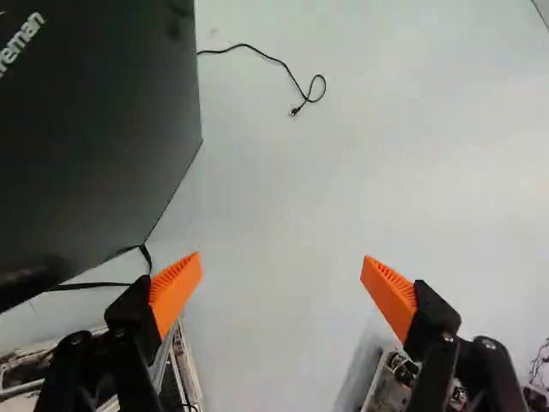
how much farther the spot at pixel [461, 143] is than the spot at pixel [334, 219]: 35.5 cm
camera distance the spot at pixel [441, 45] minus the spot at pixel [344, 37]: 27.9 cm
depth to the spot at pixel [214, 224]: 87.6 cm
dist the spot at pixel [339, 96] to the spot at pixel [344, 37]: 34.4 cm
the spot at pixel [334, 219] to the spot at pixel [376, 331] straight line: 70.6 cm
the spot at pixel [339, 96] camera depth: 109.9 cm
